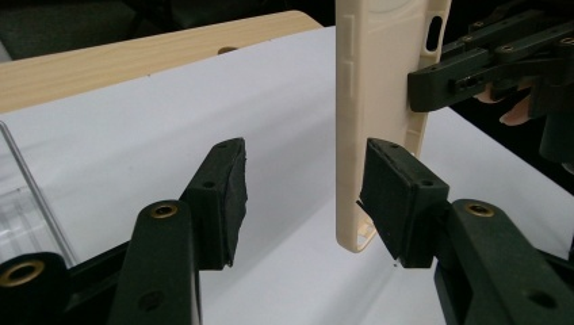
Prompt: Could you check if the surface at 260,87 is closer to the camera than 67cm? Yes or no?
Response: Yes

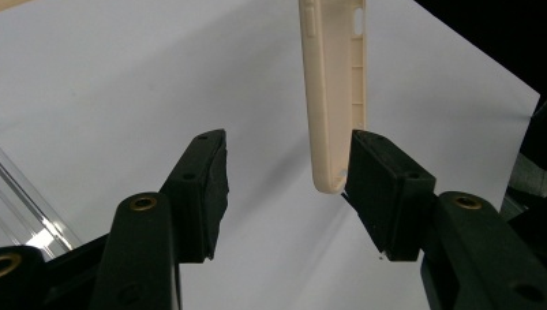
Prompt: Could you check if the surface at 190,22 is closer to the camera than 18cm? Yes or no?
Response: No

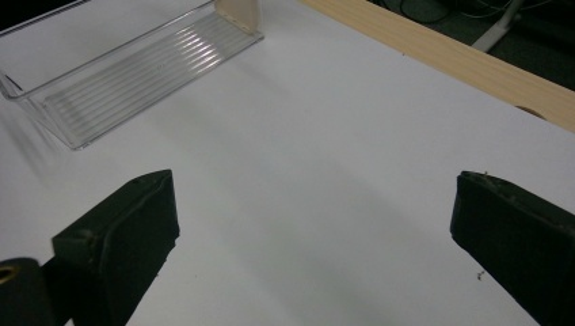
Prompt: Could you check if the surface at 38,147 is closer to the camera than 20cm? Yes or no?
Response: No

